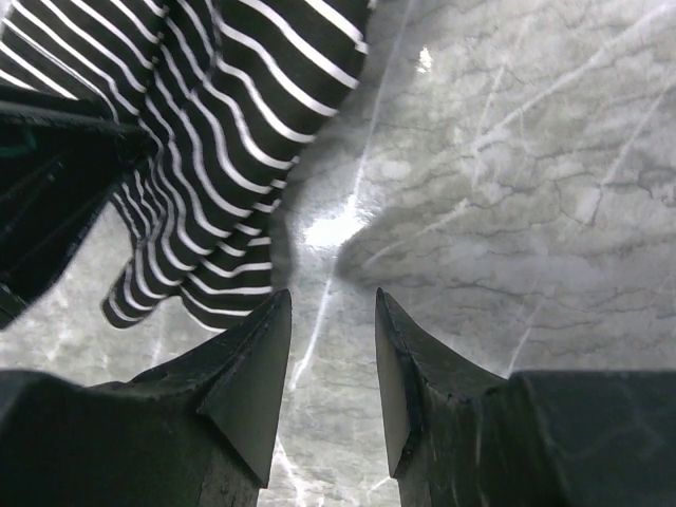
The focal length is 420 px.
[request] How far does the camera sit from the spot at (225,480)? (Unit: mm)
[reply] The camera sees the spot at (225,480) at a depth of 74 millimetres.
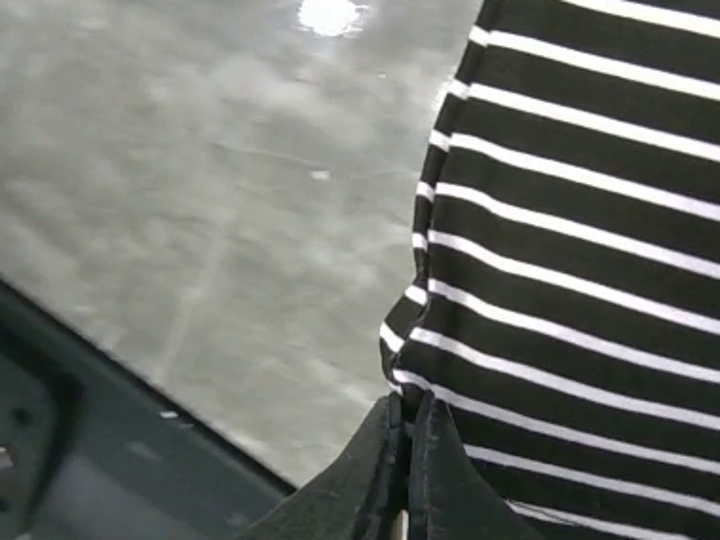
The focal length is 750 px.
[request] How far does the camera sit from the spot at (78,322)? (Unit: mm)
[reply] The camera sees the spot at (78,322) at a depth of 216 millimetres.
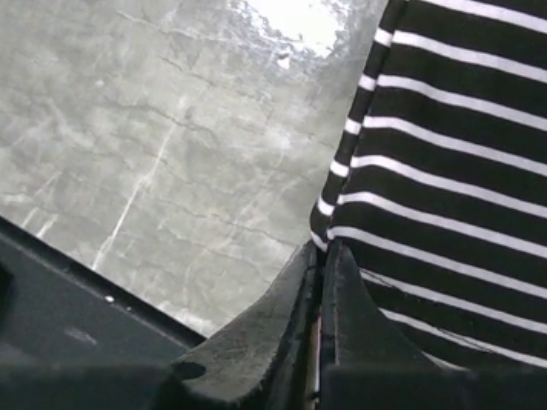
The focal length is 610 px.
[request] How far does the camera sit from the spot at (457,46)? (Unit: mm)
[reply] The camera sees the spot at (457,46) at a depth of 122 millimetres.
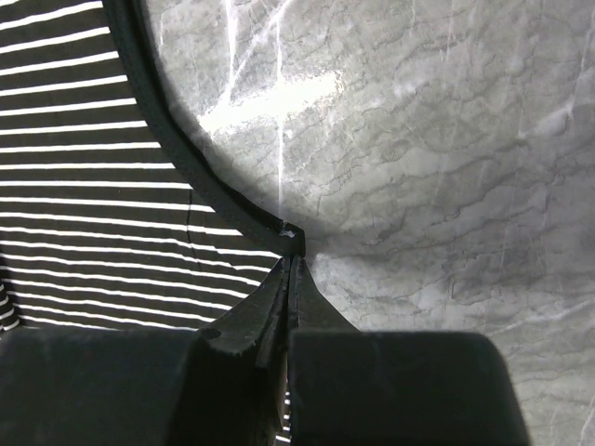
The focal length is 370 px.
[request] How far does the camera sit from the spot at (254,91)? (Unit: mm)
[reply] The camera sees the spot at (254,91) at a depth of 145 millimetres.
